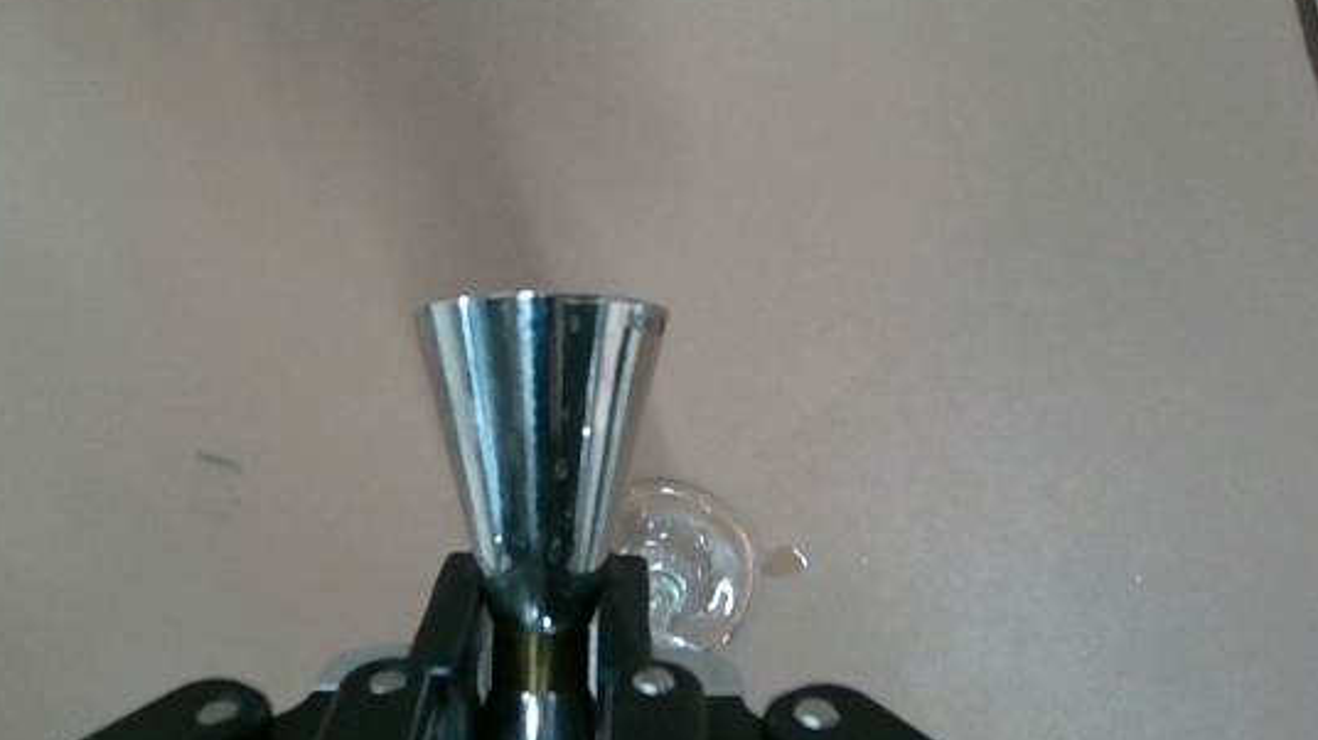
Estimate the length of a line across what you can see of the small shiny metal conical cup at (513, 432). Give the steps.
Physical span ~ 4.3 cm
Opposite edges: (480, 566), (548, 294)
Apparent span = sqrt((548 - 480)**2 + (566 - 294)**2) = 280 px
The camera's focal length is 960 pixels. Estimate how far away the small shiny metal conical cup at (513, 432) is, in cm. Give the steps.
Depth = focal length * physical span / apparent span = 960 * 4.3 / 280 = 14.7 cm
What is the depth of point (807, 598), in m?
0.35
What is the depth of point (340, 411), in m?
0.37
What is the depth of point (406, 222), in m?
0.36
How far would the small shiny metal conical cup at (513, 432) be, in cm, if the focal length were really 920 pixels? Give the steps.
Depth = focal length * physical span / apparent span = 920 * 4.3 / 280 = 14.1 cm
